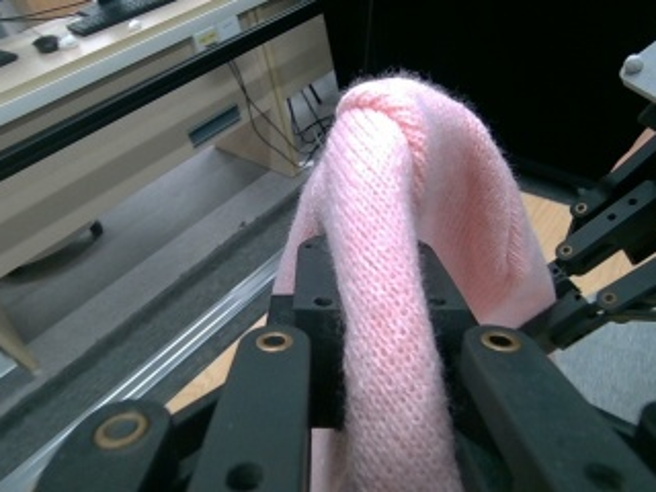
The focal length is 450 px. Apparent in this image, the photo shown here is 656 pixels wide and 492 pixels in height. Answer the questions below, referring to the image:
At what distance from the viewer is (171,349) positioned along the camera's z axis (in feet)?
4.216

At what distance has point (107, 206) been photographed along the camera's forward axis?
1316mm

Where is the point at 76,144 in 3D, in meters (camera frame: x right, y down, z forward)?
(-0.681, -0.275, 1.182)

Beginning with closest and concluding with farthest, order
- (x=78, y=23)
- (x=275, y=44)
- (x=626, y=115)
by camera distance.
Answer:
1. (x=626, y=115)
2. (x=78, y=23)
3. (x=275, y=44)

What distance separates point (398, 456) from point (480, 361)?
0.020 meters

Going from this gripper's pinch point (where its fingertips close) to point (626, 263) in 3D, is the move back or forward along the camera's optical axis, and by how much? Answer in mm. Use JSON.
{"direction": "forward", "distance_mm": 425}

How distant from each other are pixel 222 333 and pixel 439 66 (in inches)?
41.95

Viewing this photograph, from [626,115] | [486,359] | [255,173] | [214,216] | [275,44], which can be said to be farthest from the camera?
[255,173]

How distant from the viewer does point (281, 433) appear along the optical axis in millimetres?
54

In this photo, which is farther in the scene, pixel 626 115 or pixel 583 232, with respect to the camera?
pixel 626 115

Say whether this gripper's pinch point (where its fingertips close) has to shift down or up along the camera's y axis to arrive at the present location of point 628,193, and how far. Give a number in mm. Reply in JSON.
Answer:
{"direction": "up", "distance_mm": 32}

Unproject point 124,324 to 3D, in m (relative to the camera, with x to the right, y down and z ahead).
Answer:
(-0.649, 0.251, 1.393)

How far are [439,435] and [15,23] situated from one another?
2104 millimetres

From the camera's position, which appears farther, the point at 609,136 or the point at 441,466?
the point at 609,136

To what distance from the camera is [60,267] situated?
5.442 feet

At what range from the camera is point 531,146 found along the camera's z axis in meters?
1.406

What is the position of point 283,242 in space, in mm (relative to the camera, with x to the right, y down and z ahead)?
(-155, -10, 1552)

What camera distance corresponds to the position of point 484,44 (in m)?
1.282

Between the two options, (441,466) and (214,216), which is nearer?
(441,466)

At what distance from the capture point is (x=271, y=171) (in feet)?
6.234

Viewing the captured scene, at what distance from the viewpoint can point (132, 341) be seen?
1337 mm

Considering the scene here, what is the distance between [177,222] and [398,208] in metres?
1.765

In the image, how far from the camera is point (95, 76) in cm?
111.8

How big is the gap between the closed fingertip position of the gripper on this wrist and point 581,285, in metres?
0.505

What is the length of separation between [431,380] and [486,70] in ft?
4.730

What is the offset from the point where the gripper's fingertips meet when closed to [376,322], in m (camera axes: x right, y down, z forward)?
(0.002, 0.006, -0.036)

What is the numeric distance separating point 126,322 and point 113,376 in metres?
0.192
